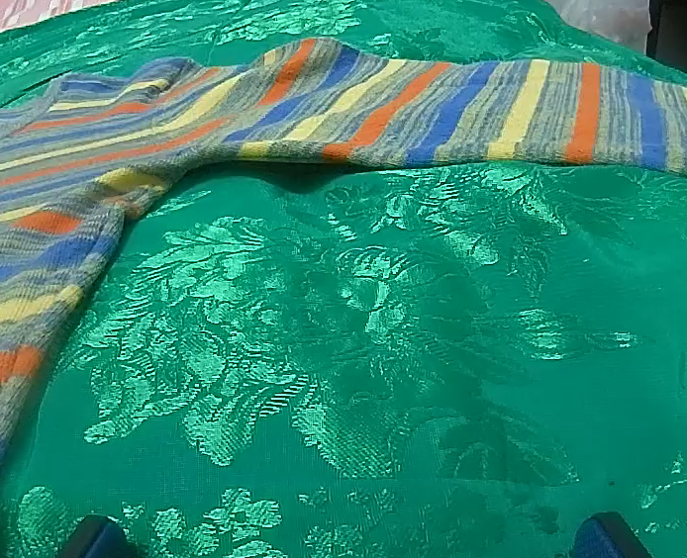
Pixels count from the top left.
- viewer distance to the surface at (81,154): 28.1 cm
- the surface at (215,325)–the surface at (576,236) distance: 10.4 cm
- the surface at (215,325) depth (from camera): 15.4 cm
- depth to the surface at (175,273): 17.6 cm
